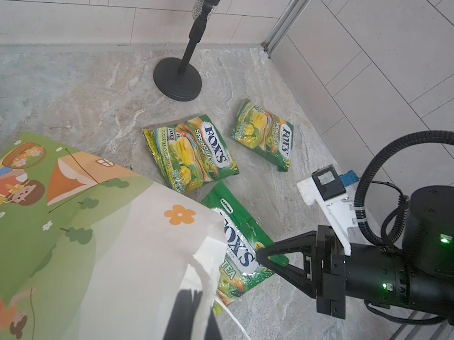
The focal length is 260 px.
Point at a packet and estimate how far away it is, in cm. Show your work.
Pixel: (189, 149)
Edges: (180, 123), (203, 184)
Apparent size = sqrt((203 - 180)^2 + (184 - 123)^2) = 65 px
True size: about 11.6 cm
Distance = focal length * true size / apparent size = 260 * 11.6 / 65 = 46.4 cm
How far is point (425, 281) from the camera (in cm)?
24.1
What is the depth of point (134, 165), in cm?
44.5
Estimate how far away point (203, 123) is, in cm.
52.1
